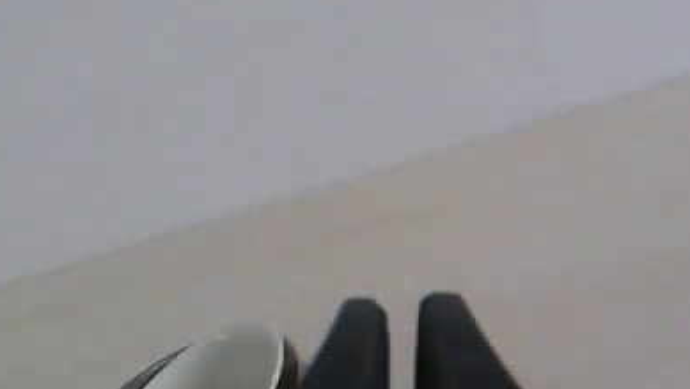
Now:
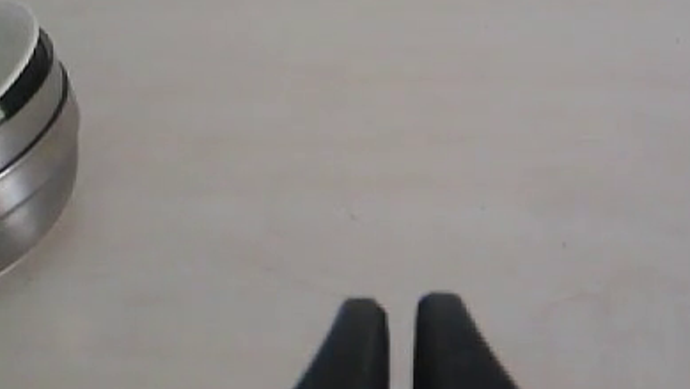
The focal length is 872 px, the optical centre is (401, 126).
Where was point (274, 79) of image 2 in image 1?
[494, 325]
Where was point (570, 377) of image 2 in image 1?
out of view
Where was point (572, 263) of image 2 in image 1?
out of view
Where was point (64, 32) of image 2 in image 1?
[301, 324]
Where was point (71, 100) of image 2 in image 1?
out of view
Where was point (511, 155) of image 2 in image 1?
out of view
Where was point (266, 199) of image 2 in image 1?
out of view
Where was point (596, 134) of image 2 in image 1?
out of view
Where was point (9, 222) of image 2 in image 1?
out of view
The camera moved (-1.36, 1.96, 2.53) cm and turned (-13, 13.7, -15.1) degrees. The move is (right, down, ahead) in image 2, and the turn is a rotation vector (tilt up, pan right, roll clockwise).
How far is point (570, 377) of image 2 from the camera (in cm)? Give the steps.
Match in image 1: out of view, so can't triangulate
Depth ≈ 31.5 cm
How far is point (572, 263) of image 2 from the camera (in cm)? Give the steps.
Match in image 1: out of view, so can't triangulate
Depth ≈ 35.8 cm
